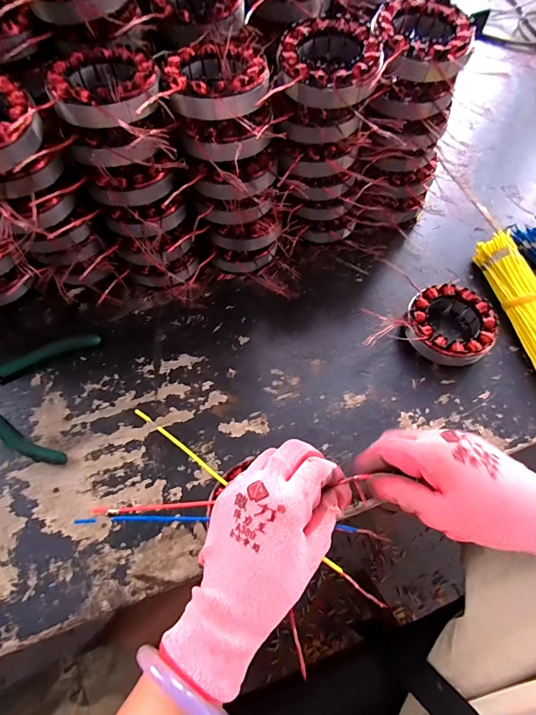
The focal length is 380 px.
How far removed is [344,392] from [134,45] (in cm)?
35.8

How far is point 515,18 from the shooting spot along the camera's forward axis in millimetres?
727

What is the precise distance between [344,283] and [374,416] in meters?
0.165

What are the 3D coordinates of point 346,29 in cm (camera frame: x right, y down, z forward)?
(6.8, -28.2, 32.7)

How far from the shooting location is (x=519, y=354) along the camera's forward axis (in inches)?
15.77

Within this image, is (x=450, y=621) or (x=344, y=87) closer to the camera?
(x=344, y=87)

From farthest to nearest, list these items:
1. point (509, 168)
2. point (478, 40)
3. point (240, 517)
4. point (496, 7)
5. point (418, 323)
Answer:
point (496, 7)
point (478, 40)
point (509, 168)
point (418, 323)
point (240, 517)

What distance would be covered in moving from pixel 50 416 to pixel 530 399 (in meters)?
0.466

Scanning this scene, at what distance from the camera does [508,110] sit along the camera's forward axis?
1.973 ft

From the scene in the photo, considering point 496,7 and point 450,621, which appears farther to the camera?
point 496,7

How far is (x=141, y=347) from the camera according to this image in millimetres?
396

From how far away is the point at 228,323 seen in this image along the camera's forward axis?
1.349ft

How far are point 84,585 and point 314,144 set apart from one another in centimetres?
42.2

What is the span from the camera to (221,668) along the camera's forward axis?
8.45 inches

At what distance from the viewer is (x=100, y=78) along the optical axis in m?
0.322

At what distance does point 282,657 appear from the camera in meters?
0.732

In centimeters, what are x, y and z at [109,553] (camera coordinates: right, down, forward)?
(-12.6, 15.6, 30.2)

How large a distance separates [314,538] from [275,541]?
0.037 meters

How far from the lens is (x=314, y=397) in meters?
0.376

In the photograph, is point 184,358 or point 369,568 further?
point 369,568

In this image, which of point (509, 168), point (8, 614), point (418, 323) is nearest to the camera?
point (8, 614)

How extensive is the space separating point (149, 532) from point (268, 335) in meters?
0.217

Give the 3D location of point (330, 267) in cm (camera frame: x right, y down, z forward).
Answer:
(7.4, -10.7, 45.2)
